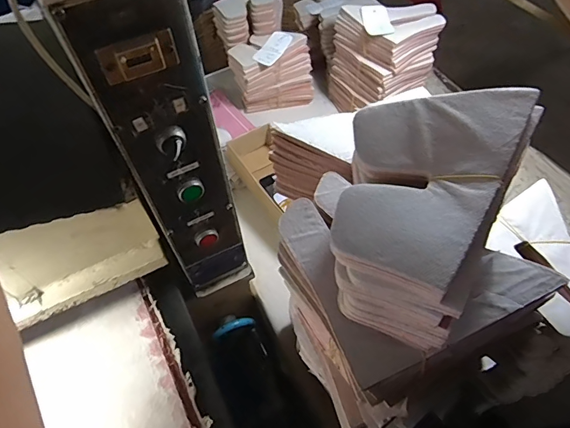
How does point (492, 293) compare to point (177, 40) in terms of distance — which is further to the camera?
point (177, 40)

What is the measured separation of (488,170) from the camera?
0.24 metres

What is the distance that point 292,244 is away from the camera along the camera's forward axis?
0.32 m

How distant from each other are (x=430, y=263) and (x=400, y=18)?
798 millimetres

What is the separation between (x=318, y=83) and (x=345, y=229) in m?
0.99

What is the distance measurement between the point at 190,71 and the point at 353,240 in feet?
0.77

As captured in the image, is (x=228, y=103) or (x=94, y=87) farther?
(x=228, y=103)

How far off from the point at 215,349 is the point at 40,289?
1.064 ft

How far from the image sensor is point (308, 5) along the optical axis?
1099mm

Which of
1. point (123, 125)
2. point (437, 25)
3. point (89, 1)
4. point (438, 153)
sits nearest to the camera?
point (438, 153)

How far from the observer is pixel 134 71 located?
1.074 ft

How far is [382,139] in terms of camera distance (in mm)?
261

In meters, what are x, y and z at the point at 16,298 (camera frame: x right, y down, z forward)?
(-0.343, 0.108, 0.522)

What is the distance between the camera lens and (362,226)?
0.733 feet

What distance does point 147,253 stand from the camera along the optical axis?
56.0 centimetres

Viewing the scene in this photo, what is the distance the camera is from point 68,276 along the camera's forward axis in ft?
1.77

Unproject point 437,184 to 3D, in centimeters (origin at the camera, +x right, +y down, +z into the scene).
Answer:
(9.0, -1.7, 24.2)

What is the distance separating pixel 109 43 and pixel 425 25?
0.72 m

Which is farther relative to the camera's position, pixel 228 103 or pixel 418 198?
pixel 228 103

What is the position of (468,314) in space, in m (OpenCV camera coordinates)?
(0.129, 0.070, 0.286)

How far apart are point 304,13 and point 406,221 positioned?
1.03 meters

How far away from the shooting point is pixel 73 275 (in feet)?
1.78

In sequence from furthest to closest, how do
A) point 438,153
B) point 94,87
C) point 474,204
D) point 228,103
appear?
point 228,103, point 94,87, point 438,153, point 474,204
